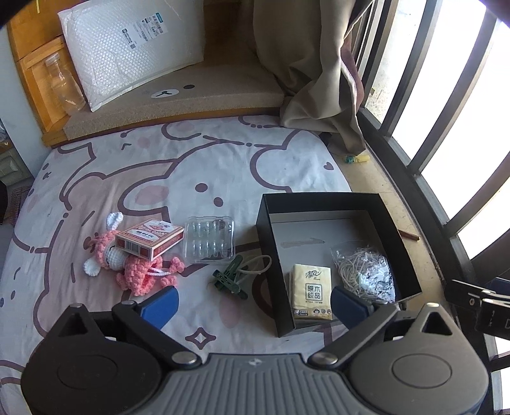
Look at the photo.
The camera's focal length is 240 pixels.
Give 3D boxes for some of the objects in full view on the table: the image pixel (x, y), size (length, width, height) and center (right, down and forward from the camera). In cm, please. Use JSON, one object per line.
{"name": "pink crochet doll", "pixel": [140, 275], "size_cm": [14.0, 9.4, 5.0], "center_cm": [-16.6, 6.7, 28.0]}
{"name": "green plastic clip", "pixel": [225, 281], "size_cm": [5.3, 3.8, 3.4], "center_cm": [-3.2, 8.9, 28.8]}

